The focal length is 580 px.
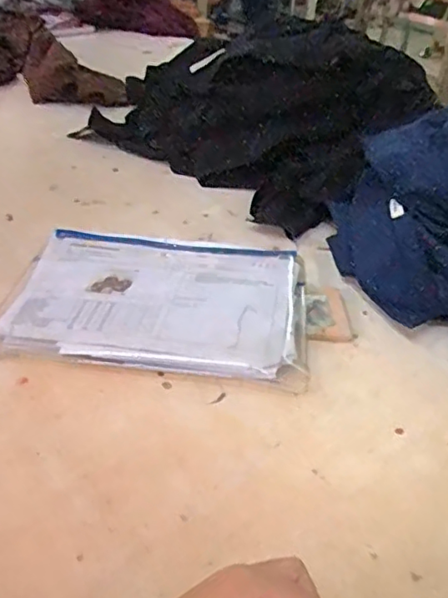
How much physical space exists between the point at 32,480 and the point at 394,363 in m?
0.376

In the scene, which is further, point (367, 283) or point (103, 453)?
point (367, 283)

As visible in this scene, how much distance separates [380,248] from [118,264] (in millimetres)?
322

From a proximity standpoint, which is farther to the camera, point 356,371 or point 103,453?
point 356,371

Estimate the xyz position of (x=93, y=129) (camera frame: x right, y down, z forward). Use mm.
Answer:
(-239, -308, 1052)

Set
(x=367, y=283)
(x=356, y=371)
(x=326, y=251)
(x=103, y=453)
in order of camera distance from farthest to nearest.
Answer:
(x=326, y=251) > (x=367, y=283) > (x=356, y=371) > (x=103, y=453)

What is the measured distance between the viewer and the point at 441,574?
0.415 m

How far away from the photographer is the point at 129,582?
39.1cm

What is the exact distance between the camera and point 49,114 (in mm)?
1131

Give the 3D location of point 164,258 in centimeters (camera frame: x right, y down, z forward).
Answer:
(-7.3, -4.9, 70.4)

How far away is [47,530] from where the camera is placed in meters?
0.411

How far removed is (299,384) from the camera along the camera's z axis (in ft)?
1.822

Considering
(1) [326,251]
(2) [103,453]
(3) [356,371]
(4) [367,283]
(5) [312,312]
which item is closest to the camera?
(2) [103,453]

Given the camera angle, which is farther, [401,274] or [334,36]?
[334,36]

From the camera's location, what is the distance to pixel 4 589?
1.243 feet

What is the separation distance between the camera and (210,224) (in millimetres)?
841

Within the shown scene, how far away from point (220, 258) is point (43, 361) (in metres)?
0.262

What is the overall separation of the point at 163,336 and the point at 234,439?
0.455ft

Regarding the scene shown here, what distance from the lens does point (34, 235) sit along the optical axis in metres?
0.754

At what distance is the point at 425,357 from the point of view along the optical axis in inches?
24.47

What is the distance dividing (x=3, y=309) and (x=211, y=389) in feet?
0.815

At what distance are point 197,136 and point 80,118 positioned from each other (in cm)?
25.3

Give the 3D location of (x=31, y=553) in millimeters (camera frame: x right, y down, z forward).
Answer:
(-135, 179, 397)
